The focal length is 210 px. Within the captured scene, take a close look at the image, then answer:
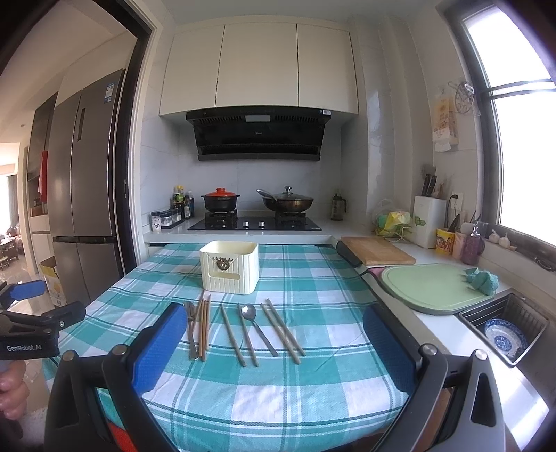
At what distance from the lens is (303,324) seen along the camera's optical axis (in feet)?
1.56

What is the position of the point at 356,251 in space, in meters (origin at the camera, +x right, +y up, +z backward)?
(0.312, -0.042, -0.774)

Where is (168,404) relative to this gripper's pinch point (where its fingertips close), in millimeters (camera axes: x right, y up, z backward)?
(-168, -223, -103)

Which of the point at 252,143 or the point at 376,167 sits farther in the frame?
the point at 252,143

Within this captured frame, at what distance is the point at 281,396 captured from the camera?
27.6 centimetres

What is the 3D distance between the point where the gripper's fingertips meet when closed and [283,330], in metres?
0.36

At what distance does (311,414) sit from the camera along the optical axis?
239 millimetres

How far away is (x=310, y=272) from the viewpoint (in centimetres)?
77.1

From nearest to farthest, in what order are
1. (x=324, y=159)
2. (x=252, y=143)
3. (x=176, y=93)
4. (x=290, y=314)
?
(x=290, y=314), (x=176, y=93), (x=252, y=143), (x=324, y=159)

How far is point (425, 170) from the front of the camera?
90.5 centimetres

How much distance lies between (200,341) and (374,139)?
1248 millimetres

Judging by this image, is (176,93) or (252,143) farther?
(252,143)

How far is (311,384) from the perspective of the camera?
299 millimetres

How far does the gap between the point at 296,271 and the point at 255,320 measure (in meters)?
0.32

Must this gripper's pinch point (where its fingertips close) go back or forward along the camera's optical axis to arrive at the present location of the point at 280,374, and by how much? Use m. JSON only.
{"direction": "forward", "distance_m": 0.197}

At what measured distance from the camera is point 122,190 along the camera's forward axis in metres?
0.90

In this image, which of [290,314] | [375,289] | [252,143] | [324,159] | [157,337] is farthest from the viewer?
[324,159]

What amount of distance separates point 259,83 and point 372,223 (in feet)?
3.51

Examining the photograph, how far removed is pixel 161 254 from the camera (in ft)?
2.97

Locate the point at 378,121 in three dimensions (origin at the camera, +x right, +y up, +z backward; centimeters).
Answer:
(61.1, 69.4, -100.1)

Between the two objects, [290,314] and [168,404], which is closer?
[168,404]

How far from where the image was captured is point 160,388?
0.26 m

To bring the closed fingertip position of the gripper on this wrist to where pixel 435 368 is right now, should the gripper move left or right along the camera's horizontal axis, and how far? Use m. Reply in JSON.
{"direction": "right", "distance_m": 0.059}

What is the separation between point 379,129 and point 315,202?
2.452 ft

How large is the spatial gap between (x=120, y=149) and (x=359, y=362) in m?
1.31

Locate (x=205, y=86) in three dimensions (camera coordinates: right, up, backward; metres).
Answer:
(-0.421, 0.951, -1.017)

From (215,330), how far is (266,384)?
18.5 centimetres
